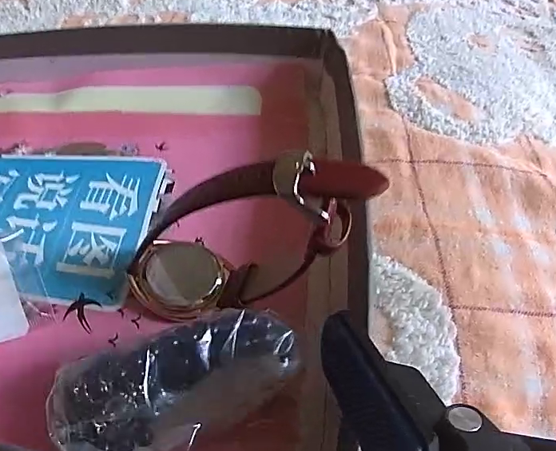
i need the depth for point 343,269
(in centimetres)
16.5 cm
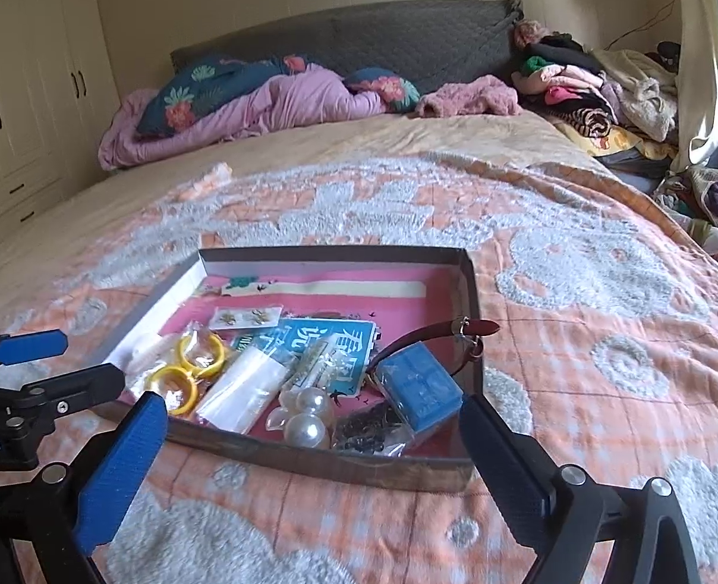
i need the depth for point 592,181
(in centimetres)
54.6 cm
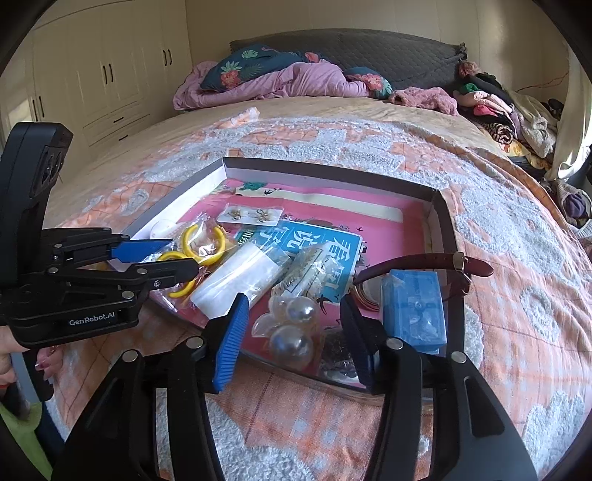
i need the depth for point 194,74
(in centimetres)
124.8 cm
